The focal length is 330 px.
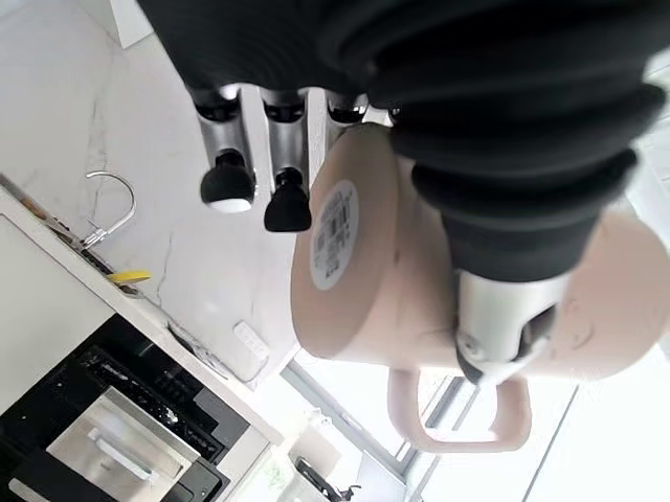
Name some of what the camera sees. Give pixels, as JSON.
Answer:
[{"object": "round white barcode sticker", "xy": [335, 235]}]

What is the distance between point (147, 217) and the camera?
1484mm

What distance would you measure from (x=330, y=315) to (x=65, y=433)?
0.959m

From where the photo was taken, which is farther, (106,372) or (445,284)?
(106,372)

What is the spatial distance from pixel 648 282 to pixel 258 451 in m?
1.206

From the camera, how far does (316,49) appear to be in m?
0.065

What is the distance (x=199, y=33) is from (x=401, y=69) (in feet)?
0.142

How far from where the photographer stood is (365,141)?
0.109 m

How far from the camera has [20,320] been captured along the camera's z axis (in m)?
0.884

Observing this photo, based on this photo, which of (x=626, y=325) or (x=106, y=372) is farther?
(x=106, y=372)

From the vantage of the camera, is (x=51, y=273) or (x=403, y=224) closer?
(x=403, y=224)

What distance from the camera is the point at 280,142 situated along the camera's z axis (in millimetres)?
126

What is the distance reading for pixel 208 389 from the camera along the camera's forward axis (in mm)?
1041

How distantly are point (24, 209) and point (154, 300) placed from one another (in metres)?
0.647

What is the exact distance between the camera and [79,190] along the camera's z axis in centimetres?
139.1

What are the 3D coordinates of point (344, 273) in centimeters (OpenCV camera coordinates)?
(0.1, 0.1, 11.1)

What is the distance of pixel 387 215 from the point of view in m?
0.094

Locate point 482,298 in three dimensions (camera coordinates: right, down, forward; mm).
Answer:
(33, 7, 78)
